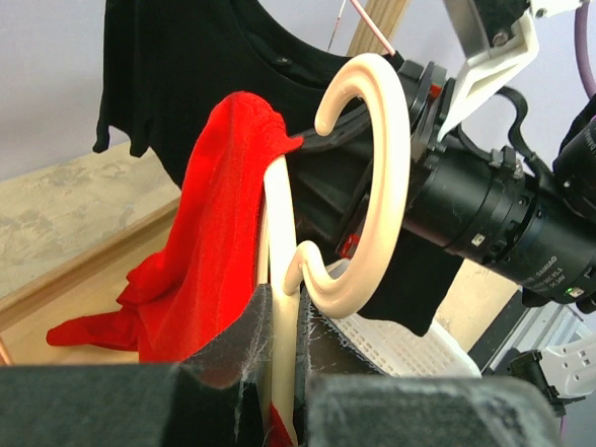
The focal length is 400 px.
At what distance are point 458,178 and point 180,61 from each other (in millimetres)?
358

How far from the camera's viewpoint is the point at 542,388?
1.692 ft

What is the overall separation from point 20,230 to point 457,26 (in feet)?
2.22

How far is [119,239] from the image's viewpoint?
59.9cm

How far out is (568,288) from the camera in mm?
197

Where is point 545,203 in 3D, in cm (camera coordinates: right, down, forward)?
(12.3, -1.0, 19.0)

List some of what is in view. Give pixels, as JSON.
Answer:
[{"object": "red t-shirt", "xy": [212, 243]}]

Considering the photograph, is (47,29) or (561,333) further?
(561,333)

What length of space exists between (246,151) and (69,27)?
524 mm

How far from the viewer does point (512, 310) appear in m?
0.76

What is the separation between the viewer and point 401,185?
0.297 feet

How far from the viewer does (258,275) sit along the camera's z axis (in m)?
0.17

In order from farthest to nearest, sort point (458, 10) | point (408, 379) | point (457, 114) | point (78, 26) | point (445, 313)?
point (445, 313)
point (78, 26)
point (457, 114)
point (458, 10)
point (408, 379)

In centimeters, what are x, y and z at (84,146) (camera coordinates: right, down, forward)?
(-38.3, -13.8, 71.9)

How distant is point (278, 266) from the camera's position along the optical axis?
141 mm

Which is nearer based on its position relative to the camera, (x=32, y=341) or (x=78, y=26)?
(x=32, y=341)

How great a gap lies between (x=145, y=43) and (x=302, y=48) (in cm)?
18.6

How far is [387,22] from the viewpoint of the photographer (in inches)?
19.02
